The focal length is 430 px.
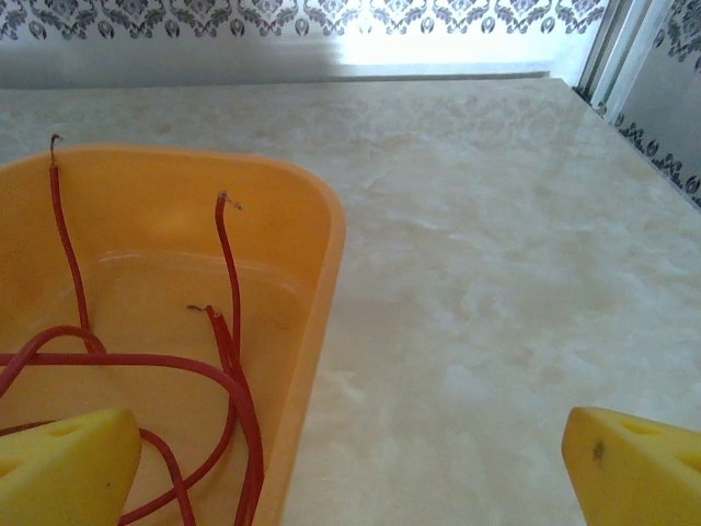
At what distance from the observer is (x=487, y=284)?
0.757 feet

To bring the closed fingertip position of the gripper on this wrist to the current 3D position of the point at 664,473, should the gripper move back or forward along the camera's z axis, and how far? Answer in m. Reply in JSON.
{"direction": "back", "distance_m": 0.027}

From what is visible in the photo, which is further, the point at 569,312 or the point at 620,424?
the point at 569,312

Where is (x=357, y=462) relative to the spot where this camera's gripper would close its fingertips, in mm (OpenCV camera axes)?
(2, 40, 71)

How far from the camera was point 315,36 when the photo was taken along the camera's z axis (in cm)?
40.8

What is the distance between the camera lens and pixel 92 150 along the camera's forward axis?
196 mm

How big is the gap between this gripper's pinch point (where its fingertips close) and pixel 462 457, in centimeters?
9.3

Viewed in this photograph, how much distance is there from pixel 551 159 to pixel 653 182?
2.75 inches

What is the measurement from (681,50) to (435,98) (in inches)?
8.29

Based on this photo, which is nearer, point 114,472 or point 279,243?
point 114,472

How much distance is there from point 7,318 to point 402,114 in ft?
1.008

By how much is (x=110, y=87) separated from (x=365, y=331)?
387mm

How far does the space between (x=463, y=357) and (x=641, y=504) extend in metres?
0.127

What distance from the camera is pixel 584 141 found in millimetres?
341

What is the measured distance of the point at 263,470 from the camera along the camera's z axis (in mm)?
157

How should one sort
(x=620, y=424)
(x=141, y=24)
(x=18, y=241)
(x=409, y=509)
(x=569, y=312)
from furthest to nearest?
(x=141, y=24) > (x=569, y=312) > (x=18, y=241) > (x=409, y=509) > (x=620, y=424)

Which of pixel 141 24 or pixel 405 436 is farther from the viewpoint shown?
pixel 141 24

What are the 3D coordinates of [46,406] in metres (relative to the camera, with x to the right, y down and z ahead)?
(-0.124, 0.057, 0.174)

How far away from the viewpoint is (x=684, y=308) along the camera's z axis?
221mm

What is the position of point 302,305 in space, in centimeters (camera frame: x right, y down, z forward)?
(-2.3, 1.8, 21.1)

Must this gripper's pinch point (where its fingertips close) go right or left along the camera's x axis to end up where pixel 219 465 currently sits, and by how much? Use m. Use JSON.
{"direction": "left", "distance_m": 0.050}

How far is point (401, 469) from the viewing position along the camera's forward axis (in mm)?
163

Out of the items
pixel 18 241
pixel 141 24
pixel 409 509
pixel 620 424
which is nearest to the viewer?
pixel 620 424

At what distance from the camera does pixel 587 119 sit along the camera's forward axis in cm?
36.6

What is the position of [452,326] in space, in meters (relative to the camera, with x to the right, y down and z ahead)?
(0.050, 0.029, 0.211)

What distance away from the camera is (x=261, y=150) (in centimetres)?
32.3

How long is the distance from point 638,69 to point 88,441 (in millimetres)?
519
